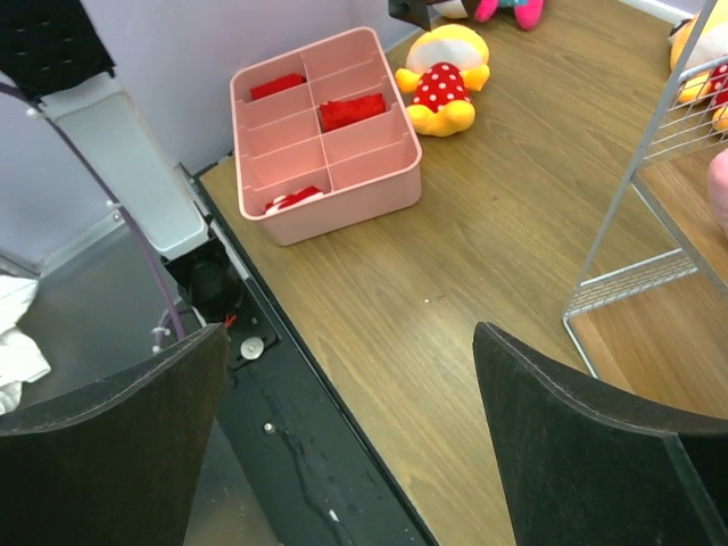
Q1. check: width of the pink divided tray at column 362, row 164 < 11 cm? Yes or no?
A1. no

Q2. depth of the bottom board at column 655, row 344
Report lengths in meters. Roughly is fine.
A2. 0.44 m or so.

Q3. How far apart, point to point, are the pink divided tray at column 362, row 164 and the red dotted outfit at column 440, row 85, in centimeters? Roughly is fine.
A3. Just about 16 cm.

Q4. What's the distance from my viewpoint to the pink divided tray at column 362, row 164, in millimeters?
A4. It's about 591 mm away.

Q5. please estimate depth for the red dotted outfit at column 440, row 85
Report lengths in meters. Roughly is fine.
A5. I'd estimate 0.61 m.

